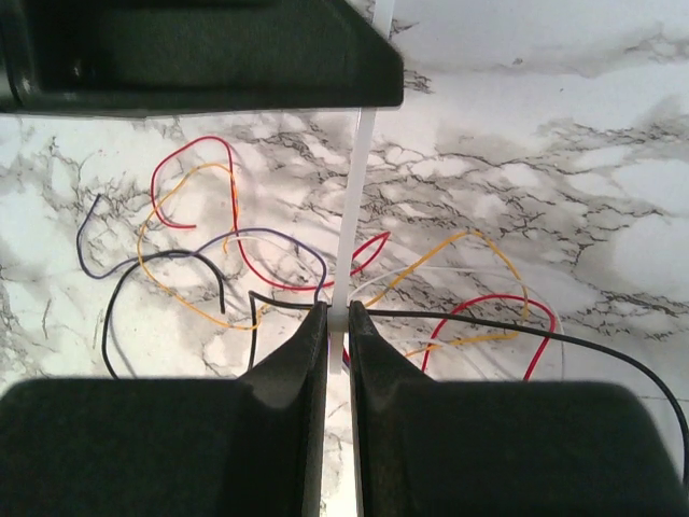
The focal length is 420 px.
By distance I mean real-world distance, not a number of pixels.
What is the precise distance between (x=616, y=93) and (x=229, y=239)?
0.26 m

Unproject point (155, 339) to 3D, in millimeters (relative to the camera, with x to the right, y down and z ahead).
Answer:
(-134, 55, 295)

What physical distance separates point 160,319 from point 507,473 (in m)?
0.30

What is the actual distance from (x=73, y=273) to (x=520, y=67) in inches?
14.11

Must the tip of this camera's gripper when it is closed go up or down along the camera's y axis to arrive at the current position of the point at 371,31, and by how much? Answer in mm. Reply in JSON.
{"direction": "up", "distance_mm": 71}

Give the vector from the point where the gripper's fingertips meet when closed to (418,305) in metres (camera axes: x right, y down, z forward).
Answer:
(0.047, 0.008, 0.098)

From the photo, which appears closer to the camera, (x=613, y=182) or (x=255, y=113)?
(x=613, y=182)

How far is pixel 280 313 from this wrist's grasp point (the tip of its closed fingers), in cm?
12.8

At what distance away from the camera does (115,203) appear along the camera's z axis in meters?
0.34

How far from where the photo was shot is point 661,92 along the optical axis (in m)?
0.23

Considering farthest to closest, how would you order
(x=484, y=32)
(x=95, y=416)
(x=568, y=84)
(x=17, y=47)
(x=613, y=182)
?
(x=484, y=32) → (x=568, y=84) → (x=613, y=182) → (x=17, y=47) → (x=95, y=416)

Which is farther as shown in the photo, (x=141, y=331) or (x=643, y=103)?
(x=141, y=331)

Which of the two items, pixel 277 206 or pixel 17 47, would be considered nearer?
pixel 17 47

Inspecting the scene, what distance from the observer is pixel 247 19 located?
9.3 centimetres

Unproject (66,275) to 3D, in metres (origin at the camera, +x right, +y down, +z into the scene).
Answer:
(-0.224, 0.012, 0.335)

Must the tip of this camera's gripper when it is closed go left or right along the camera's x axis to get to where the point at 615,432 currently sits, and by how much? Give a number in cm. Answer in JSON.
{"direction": "right", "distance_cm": 2.6}

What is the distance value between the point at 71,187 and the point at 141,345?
0.16 metres

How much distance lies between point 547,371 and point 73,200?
0.38 metres

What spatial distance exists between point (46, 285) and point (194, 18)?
33.1 centimetres

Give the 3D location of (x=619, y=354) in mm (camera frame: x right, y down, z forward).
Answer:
(137, 47, 210)

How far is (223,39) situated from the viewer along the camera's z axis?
94mm

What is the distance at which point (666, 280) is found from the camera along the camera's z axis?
21.2 centimetres

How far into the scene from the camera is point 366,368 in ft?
0.29

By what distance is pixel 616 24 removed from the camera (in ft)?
0.82

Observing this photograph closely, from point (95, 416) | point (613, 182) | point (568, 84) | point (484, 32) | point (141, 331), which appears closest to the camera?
point (95, 416)

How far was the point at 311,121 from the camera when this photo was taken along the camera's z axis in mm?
300

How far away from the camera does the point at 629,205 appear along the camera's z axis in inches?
8.88
